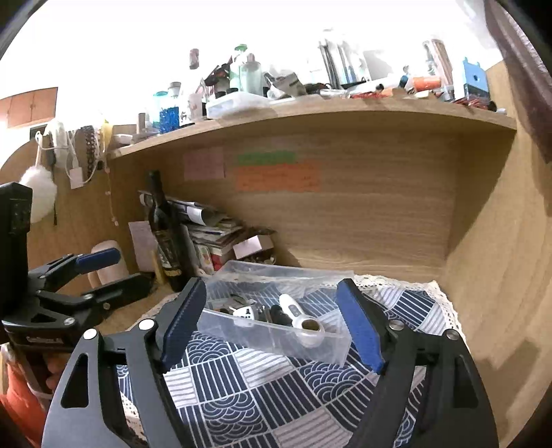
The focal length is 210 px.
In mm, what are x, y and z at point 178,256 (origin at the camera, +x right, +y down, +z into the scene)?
(-207, 62, 444)

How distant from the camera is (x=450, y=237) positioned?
0.34m

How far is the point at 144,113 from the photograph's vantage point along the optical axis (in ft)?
1.18

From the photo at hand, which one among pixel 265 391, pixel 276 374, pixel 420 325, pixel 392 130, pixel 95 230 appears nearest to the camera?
pixel 265 391

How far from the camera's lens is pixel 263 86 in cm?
32.5

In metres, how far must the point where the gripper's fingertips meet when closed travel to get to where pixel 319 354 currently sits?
0.20

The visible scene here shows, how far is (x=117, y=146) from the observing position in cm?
38.7

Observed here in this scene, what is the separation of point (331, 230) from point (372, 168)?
0.17 metres

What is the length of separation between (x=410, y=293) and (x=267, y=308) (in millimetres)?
283

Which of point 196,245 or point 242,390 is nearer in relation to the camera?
point 242,390

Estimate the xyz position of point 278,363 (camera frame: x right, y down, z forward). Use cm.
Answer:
(1.2, 19.9, 27.0)

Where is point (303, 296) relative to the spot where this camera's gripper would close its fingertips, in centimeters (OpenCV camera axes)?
(6.7, 10.3, 29.2)

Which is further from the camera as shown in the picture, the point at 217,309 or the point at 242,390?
the point at 217,309

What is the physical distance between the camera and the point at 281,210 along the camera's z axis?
19.61 inches

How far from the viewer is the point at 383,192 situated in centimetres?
39.0

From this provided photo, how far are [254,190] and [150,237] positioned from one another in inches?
11.79

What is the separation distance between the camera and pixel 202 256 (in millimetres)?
491

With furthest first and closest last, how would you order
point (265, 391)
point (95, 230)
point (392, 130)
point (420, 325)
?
point (95, 230)
point (392, 130)
point (420, 325)
point (265, 391)

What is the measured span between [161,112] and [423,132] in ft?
1.66

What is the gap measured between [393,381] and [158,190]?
0.48 m

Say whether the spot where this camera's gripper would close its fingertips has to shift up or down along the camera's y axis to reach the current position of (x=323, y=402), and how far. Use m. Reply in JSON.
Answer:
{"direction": "down", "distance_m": 0.187}

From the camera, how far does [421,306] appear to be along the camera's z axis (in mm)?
308

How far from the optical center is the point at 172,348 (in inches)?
2.61

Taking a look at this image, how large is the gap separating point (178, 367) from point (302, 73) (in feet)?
1.87

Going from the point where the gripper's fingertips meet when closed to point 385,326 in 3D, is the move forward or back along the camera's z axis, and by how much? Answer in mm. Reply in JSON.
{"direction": "back", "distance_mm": 61}

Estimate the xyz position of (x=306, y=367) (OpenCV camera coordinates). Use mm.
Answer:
(52, 201, 258)
